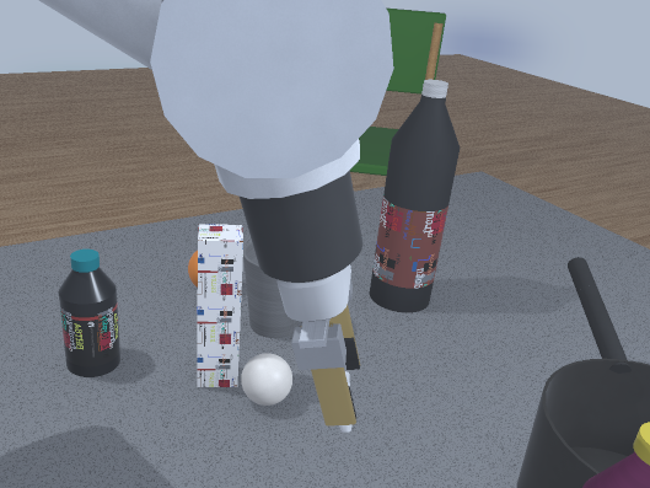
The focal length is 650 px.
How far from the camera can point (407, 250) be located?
0.881m

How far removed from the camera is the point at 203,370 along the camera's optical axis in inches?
28.43

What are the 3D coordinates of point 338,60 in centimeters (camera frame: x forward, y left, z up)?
(29.3, -0.6, 8.2)

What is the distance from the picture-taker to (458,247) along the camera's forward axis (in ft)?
3.714

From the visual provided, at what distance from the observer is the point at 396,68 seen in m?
2.199

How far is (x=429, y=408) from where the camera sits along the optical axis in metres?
0.742

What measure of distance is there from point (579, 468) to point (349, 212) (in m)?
0.314

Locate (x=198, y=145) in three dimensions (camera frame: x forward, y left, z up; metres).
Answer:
(0.298, 0.058, 0.045)

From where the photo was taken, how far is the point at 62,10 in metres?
0.302

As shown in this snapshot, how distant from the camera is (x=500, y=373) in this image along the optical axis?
0.818 m

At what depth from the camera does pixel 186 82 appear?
0.932ft

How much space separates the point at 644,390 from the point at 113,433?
1.763 ft

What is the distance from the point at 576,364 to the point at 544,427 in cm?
10.2

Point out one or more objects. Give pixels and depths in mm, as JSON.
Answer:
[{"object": "box", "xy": [219, 304], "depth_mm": 686}, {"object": "pot", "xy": [608, 424], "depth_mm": 693}, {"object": "bottle", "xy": [415, 204], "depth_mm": 851}, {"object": "ball", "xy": [267, 379], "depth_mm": 687}]
